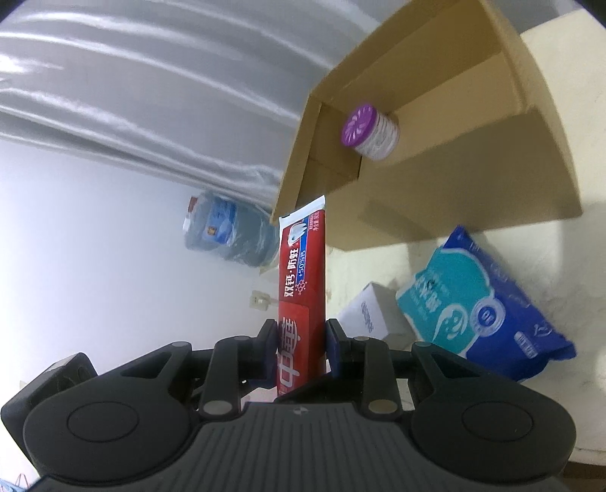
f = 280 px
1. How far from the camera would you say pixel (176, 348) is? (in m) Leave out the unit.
0.08
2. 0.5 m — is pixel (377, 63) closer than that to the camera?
Yes
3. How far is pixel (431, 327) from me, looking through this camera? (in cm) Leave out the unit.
14
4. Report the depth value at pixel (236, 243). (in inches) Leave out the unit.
44
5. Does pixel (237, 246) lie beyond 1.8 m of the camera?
No
